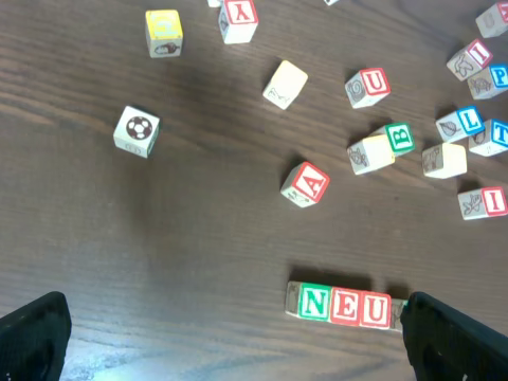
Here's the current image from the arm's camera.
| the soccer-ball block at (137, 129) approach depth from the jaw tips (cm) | 21 |
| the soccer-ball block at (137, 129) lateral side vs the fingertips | left |
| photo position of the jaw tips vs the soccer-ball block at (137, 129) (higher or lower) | lower |
